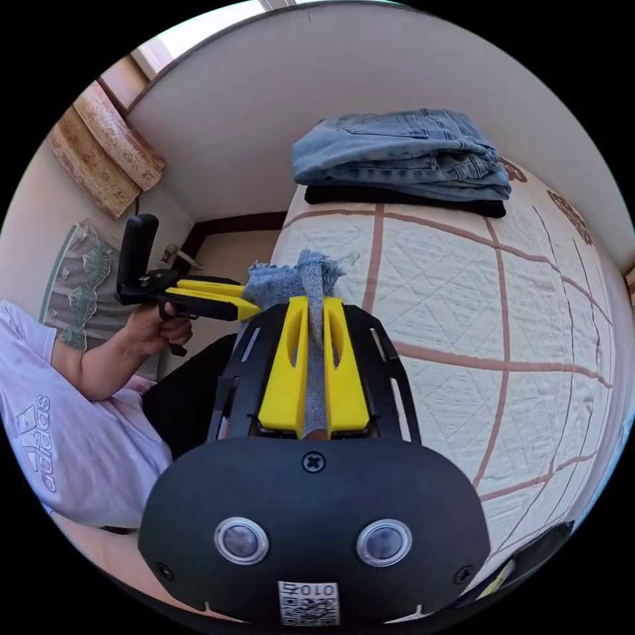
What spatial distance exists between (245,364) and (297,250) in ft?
0.69

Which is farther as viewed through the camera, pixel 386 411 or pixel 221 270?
pixel 221 270

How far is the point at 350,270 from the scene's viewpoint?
219 mm

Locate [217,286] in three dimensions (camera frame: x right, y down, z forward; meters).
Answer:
(-0.113, -0.043, 0.186)

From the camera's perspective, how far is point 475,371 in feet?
0.53

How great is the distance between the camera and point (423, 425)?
16.0 cm

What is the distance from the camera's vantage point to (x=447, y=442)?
5.86 inches

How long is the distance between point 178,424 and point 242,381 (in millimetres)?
341

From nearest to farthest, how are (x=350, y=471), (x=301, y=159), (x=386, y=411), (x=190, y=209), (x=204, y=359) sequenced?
1. (x=350, y=471)
2. (x=386, y=411)
3. (x=301, y=159)
4. (x=204, y=359)
5. (x=190, y=209)

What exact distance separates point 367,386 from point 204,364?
0.38 metres

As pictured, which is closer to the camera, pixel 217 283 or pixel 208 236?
pixel 217 283

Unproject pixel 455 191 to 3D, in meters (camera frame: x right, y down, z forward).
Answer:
(0.206, -0.199, 0.188)

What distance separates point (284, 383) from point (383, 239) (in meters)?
0.23

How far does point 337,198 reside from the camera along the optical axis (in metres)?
0.25

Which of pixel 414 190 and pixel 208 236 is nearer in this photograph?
pixel 414 190

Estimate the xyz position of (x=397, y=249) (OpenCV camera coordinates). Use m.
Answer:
(0.101, -0.097, 0.214)

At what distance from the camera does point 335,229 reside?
0.794 ft

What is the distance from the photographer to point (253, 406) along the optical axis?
65 mm

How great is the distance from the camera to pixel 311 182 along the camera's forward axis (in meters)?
0.25

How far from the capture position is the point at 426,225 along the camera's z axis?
215 millimetres

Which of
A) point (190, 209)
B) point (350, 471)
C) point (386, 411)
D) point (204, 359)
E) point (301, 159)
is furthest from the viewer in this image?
point (190, 209)

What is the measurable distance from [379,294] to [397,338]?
0.05 m

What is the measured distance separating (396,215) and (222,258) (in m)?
1.15
